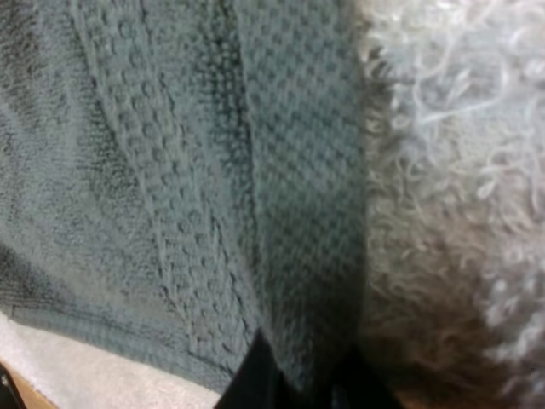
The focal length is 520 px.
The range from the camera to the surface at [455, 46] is 0.090 meters.
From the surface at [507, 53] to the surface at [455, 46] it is 0.009 meters.
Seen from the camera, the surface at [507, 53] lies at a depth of 0.087 meters.
